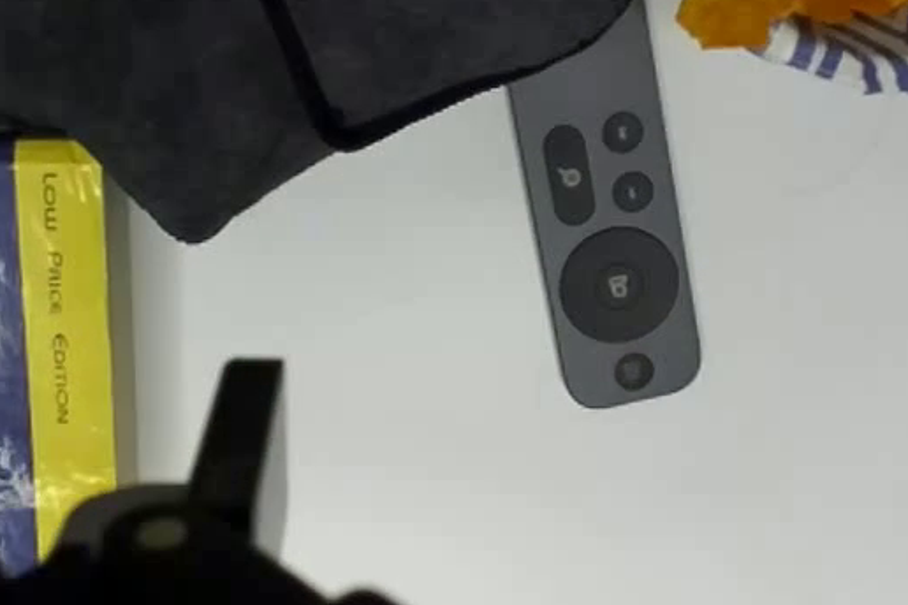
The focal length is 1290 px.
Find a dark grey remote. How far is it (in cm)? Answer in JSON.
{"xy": [586, 108], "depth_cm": 40.1}
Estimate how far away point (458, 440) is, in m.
0.435
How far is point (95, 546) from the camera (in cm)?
11.4
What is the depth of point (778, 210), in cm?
41.9
